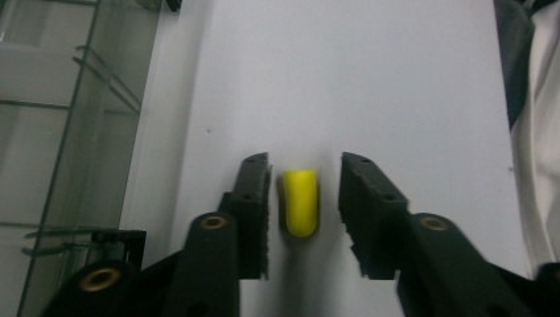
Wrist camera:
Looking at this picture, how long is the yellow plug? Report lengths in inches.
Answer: 1.0 inches
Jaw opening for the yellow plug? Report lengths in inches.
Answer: 0.4 inches
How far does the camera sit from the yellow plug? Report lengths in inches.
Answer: 4.1 inches
